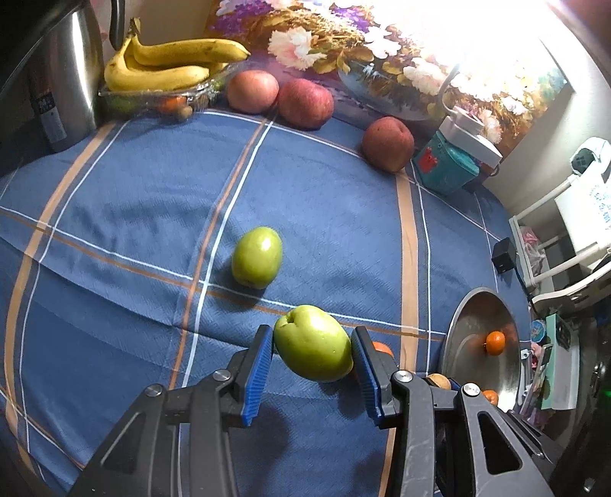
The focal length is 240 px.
From this photo, how wide is the green fruit? Answer in a sentence.
Answer:
It's about 3.5 cm across.
the depth at the green fruit? Tell me briefly.
Answer:
Maybe 10.9 cm.
